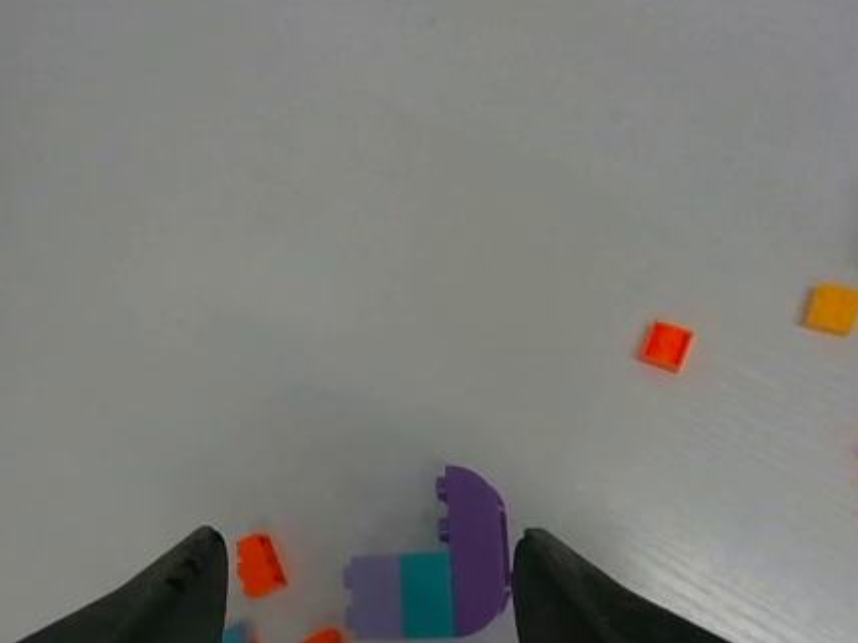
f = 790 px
Q: Would the left-right distance between the yellow brick at (834,309) and the purple-teal lego at (474,523) start shrinking if the yellow brick at (834,309) rolled toward the left of the picture?
A: yes
Q: Scanning the photo from the right edge inward, does the purple-teal lego at (474,523) show up later than the yellow brick at (834,309)?
A: yes
